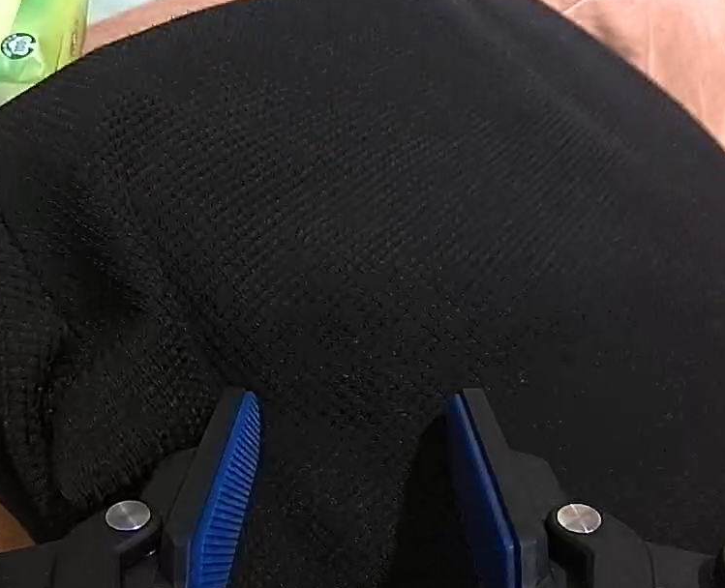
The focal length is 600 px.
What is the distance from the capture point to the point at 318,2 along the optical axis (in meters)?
0.181

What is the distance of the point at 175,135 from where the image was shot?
13.5 cm

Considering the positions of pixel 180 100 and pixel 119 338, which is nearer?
pixel 119 338

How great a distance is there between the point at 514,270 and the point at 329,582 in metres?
0.089

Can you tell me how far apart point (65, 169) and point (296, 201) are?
55mm

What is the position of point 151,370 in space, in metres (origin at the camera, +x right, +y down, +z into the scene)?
(-0.040, 0.015, 0.107)

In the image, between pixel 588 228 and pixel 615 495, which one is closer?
pixel 615 495

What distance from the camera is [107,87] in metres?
0.135

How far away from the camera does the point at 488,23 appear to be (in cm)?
21.3

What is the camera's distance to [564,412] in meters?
0.136

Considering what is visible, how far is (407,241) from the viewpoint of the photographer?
14.4 cm

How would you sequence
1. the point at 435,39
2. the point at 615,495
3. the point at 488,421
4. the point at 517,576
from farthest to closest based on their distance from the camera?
the point at 435,39 > the point at 615,495 > the point at 488,421 > the point at 517,576

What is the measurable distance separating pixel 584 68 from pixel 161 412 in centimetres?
21.2

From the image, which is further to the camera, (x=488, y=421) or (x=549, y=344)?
(x=549, y=344)

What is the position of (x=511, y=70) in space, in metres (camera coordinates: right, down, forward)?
(0.053, -0.078, 0.195)

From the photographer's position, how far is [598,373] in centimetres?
14.4

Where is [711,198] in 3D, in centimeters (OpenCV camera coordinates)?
(13.8, -3.5, 20.4)

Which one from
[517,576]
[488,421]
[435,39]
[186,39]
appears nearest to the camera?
[517,576]

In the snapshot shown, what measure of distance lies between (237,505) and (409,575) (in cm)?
3.9

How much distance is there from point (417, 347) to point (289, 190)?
0.048 m

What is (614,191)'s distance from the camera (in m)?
0.181

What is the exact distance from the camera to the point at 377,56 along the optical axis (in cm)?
17.4

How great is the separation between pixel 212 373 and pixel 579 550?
7.5 cm
